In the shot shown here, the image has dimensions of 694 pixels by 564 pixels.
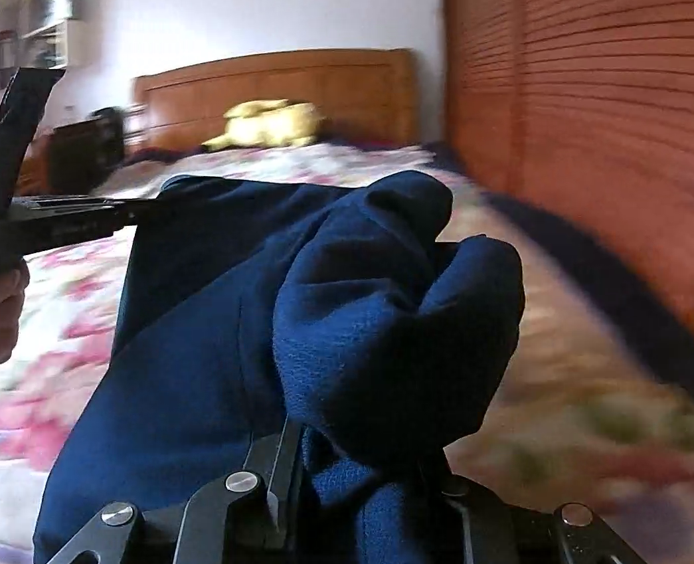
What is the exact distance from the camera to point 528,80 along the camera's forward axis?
2.712ft

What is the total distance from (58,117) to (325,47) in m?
1.54

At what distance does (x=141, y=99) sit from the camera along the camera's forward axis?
182.1 cm

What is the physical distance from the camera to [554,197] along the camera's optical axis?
0.76 metres

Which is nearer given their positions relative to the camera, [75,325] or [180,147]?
[75,325]

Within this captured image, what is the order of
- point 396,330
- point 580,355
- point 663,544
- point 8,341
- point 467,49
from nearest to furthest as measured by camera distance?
point 396,330, point 663,544, point 8,341, point 580,355, point 467,49

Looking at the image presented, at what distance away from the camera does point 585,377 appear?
28.2 centimetres

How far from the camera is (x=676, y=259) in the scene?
40.8cm

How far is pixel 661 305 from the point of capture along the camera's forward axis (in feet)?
1.14

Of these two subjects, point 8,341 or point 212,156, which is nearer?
point 8,341

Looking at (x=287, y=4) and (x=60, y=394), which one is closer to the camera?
(x=60, y=394)

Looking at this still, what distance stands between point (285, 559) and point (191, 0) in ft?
7.59

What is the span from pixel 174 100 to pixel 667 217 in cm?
203.9

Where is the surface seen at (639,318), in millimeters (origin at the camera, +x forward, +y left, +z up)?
(336, -281, -32)

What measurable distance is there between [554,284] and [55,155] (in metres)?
1.71

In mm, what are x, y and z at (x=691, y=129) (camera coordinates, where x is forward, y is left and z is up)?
(351, -406, 188)

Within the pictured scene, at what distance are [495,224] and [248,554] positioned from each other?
0.56m

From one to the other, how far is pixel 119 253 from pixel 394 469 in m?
0.77

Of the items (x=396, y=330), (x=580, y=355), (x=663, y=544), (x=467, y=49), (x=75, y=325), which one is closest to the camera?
(x=396, y=330)

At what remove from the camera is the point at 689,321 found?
0.38 m

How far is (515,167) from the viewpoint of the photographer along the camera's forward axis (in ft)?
3.13

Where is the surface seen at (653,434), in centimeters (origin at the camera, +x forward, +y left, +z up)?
(21.8, -20.7, -10.0)

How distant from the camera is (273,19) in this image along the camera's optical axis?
1.74m
